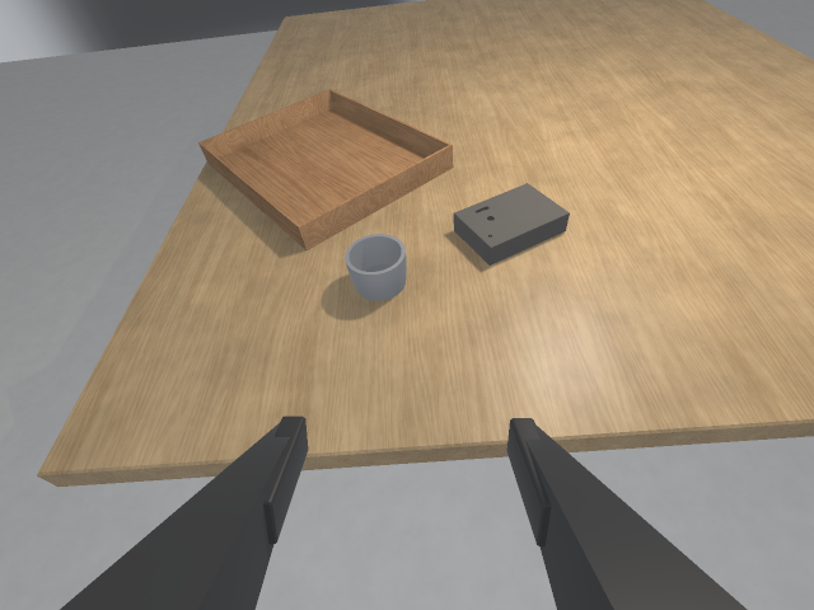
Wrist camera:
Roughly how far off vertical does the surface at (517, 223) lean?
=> Around 90°
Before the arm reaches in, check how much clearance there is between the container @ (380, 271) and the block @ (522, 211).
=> Around 8.2 cm
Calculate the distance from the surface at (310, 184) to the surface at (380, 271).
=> Around 25.7 cm
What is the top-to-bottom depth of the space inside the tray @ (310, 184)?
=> Around 3.1 cm
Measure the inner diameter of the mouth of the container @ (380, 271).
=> Around 5.4 cm
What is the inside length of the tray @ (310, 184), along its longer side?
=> Around 29.7 cm
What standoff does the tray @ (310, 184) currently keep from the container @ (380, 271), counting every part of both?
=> Around 7.5 cm
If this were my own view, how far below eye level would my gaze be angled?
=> Around 48°
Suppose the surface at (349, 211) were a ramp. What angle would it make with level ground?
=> Around 90°
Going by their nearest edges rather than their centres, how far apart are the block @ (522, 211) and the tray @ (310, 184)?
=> Around 10.1 cm
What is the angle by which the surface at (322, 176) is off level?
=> Around 0°
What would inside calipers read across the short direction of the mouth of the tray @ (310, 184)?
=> Around 23.7 cm
